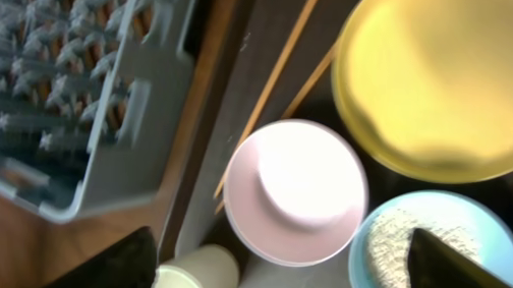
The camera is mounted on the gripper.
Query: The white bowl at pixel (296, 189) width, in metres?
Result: Around 0.123m, I'd say.
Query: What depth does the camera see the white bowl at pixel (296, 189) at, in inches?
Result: Its depth is about 12.5in.
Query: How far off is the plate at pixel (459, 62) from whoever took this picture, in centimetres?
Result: I'd estimate 28.0cm.
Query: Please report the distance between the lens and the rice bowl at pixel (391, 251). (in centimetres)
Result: 28.2cm or so.
